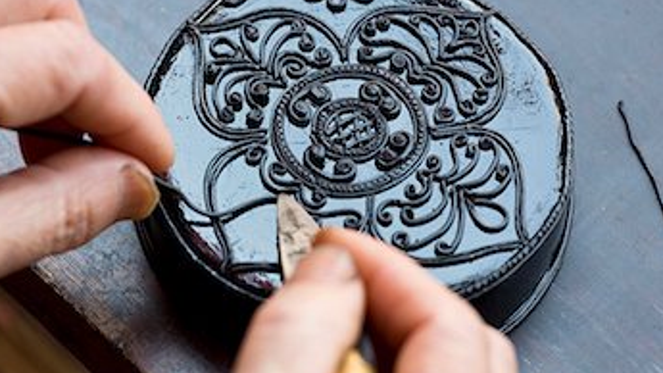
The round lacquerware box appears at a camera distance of 62 cm.
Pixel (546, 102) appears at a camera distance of 63 cm.
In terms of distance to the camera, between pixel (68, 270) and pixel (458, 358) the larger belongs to pixel (68, 270).
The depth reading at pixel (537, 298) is 62 cm.
